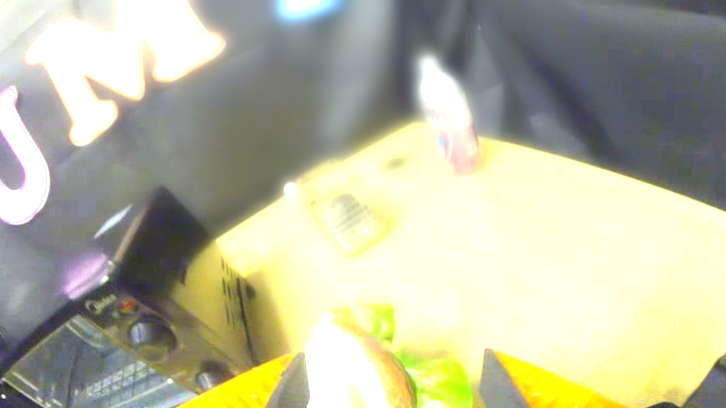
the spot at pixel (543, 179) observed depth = 42.2 centimeters.
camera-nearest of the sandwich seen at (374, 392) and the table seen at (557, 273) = The sandwich.
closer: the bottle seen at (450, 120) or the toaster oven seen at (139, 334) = The toaster oven.
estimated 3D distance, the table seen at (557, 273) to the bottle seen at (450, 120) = 26.6 centimeters.
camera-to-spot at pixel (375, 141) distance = 79.1 centimeters.
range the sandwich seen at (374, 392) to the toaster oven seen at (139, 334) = 17.0 centimeters.
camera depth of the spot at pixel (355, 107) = 74.0 centimeters.
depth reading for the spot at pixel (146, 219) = 28.1 centimeters.
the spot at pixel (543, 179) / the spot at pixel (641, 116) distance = 46.3 centimeters.
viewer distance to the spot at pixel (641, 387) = 15.5 centimeters.
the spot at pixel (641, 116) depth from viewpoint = 57.5 centimeters.
